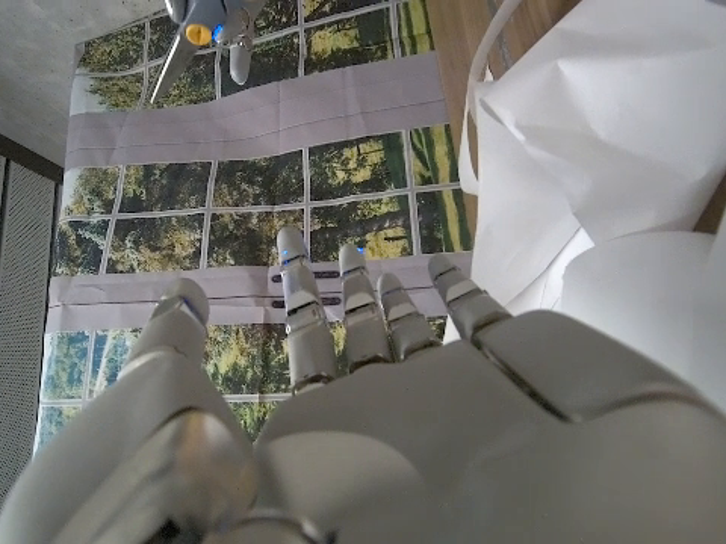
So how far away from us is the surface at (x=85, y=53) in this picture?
79.7cm.
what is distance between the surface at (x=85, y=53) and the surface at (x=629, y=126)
114.1cm.
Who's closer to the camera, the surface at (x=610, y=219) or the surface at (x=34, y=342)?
The surface at (x=610, y=219).
